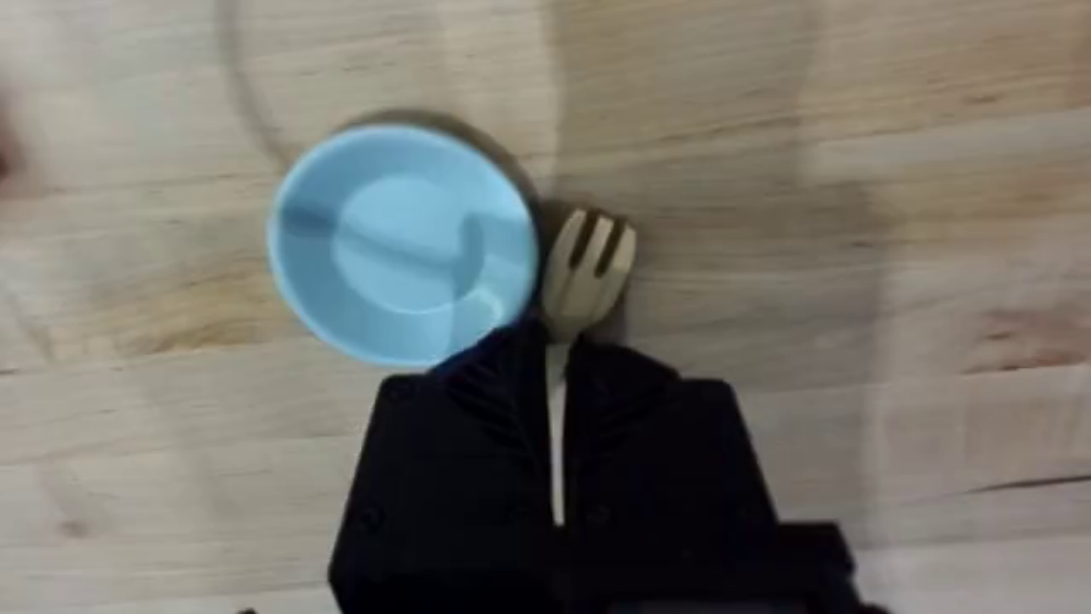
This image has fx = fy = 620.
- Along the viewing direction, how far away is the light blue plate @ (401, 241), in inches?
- About 7.5 in
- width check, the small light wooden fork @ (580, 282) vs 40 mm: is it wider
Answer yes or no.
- No
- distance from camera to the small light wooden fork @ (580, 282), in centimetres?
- About 20.1 cm
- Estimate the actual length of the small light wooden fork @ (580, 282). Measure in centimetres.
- About 4.4 cm
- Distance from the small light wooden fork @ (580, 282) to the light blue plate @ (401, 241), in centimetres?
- About 5.7 cm
